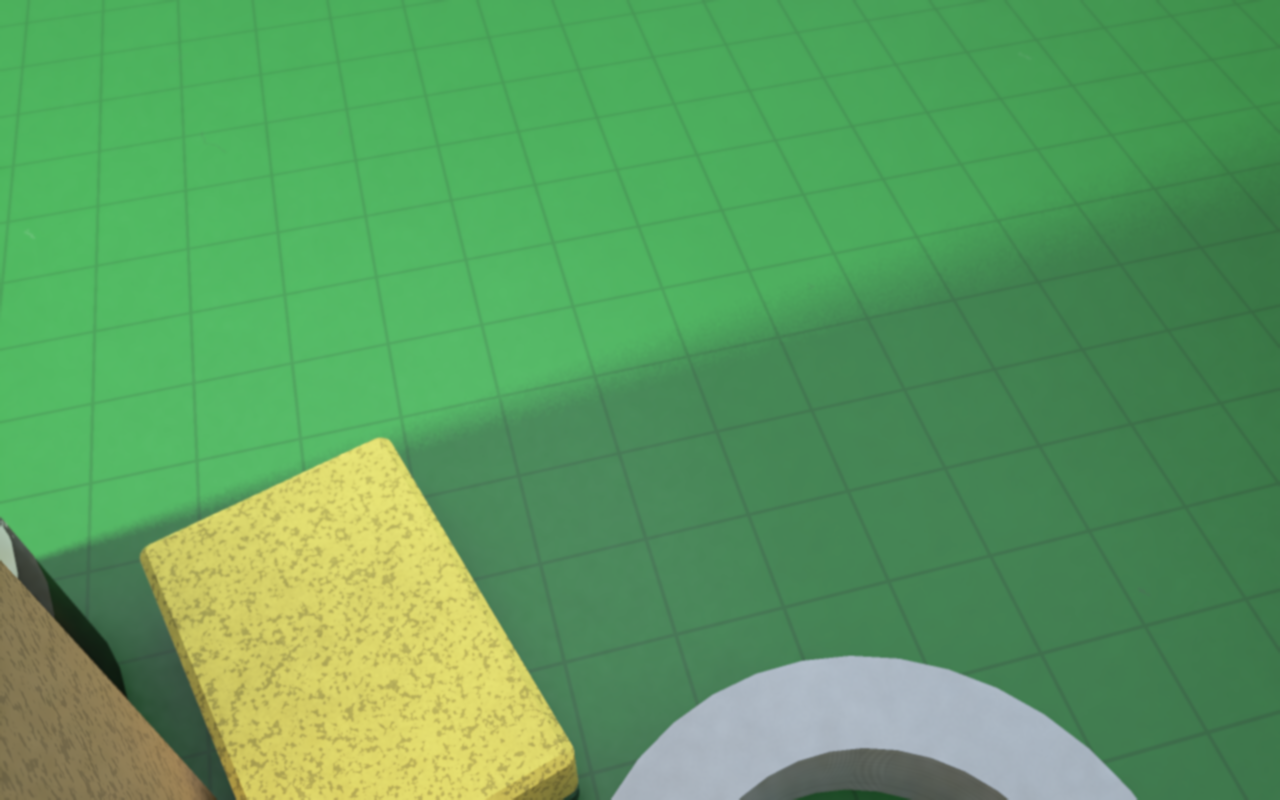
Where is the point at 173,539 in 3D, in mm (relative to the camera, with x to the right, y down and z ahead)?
(-102, 31, 251)

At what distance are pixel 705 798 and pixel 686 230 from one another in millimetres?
179

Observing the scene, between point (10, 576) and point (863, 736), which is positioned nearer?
point (10, 576)

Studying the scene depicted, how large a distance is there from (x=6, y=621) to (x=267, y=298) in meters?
0.197

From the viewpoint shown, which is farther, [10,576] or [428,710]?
[428,710]

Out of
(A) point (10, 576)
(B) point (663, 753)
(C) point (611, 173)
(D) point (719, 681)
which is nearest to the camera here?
(A) point (10, 576)

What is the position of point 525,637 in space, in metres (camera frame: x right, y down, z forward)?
(-0.026, 0.055, 0.265)

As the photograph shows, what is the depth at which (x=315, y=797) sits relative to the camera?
0.217 m

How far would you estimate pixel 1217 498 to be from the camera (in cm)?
28.7

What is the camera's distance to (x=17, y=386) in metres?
0.311

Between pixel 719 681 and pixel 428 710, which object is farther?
pixel 719 681

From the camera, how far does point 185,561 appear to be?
0.248 meters

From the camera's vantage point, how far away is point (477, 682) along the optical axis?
0.231 m

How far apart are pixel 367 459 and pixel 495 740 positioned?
75 millimetres

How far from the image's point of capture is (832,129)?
1.224ft

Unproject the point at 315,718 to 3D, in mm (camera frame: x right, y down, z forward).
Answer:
(-64, 63, 227)

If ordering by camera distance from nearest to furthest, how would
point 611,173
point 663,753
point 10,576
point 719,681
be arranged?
1. point 10,576
2. point 663,753
3. point 719,681
4. point 611,173

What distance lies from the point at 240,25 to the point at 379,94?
0.068m

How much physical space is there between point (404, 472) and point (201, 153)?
0.166 meters

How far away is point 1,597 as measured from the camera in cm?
14.7

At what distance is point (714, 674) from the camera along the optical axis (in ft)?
0.850

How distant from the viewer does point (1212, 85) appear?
1.265ft
